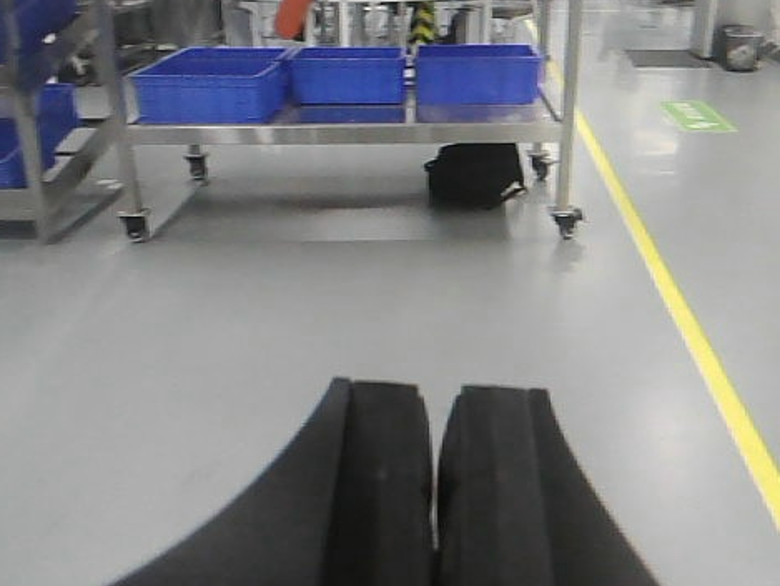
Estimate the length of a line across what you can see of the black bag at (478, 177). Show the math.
Actual span: about 35.5 cm
Endpoints: (428, 177), (524, 177)
Apparent span = 524 - 428 = 96 px
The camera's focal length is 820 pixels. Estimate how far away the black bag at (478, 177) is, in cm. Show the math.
Distance from the camera = focal length * actual span / apparent span = 820 * 35.5 / 96 = 303.2 cm
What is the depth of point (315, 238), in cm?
272.5
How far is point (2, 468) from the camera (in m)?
1.63
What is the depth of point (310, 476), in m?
0.09
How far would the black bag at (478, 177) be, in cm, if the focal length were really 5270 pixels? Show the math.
Distance from the camera = focal length * actual span / apparent span = 5270 * 35.5 / 96 = 1948.8 cm
